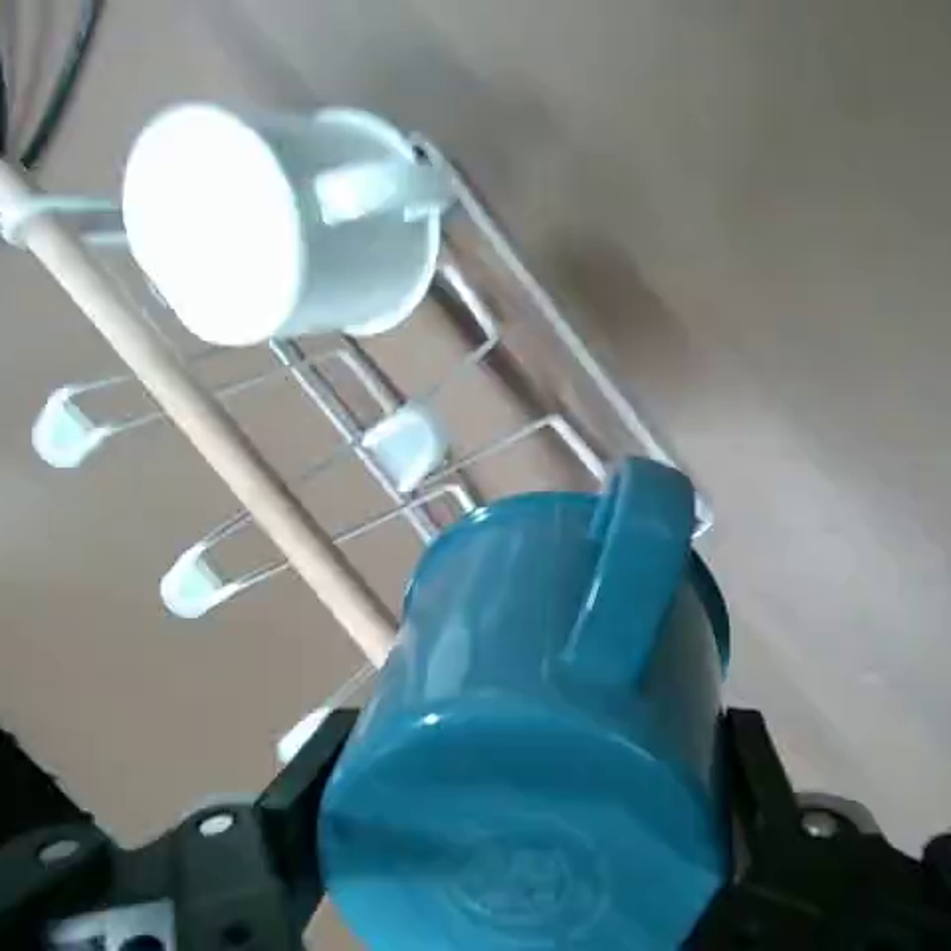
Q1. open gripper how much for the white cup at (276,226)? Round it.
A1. 7 centimeters

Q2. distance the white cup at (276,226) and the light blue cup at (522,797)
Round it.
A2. 17 centimeters

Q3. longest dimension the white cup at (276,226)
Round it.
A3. 9 centimeters

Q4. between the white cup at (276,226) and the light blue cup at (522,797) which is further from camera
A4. the white cup

